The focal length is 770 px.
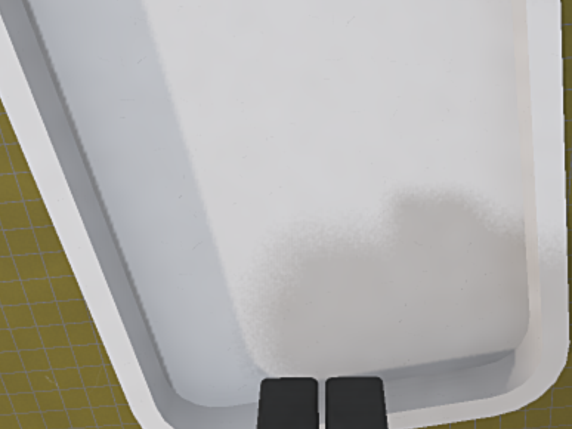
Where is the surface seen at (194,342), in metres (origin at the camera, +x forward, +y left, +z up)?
(0.244, 0.029, -0.041)

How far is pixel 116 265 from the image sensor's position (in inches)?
8.90

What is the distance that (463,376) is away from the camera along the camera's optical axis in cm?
24.4

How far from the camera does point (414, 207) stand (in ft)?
0.724

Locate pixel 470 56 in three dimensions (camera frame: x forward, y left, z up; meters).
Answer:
(0.201, -0.048, 0.040)

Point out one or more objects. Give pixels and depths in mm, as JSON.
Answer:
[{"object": "tray", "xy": [290, 150], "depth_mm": 213}]

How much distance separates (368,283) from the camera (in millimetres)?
233

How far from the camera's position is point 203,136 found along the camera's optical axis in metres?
0.212

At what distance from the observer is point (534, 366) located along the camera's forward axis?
9.02 inches

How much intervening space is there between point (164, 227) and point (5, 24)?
69 millimetres

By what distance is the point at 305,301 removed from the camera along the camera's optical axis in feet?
0.774

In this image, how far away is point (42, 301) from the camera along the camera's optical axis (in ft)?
0.792
